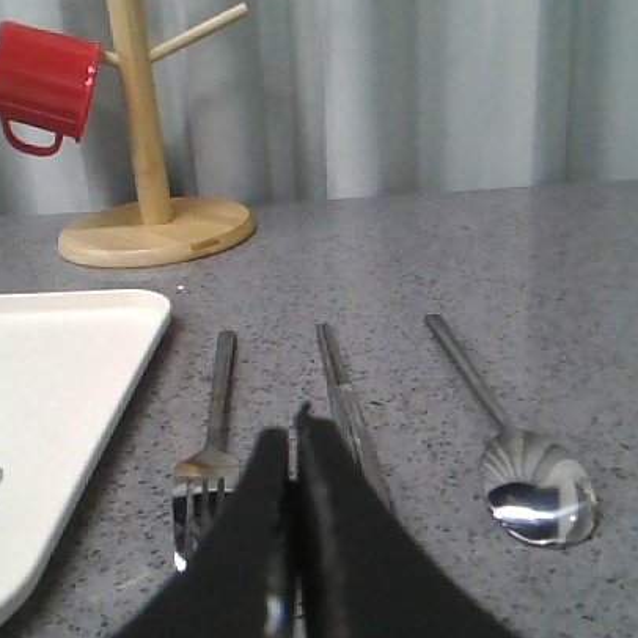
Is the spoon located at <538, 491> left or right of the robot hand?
right

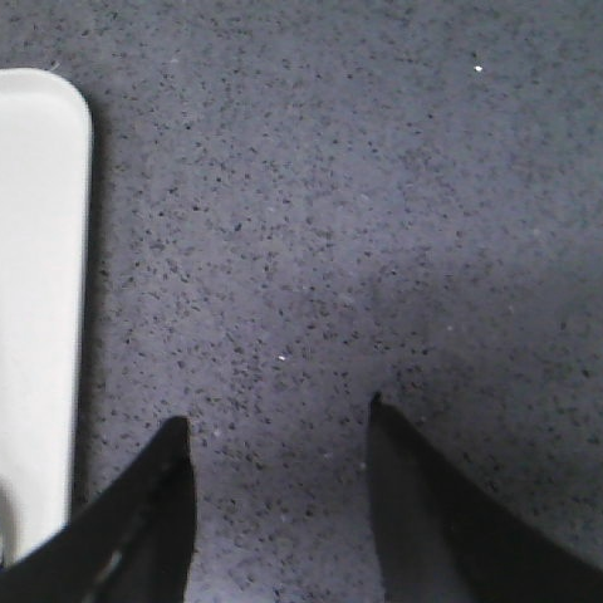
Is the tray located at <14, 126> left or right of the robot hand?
left

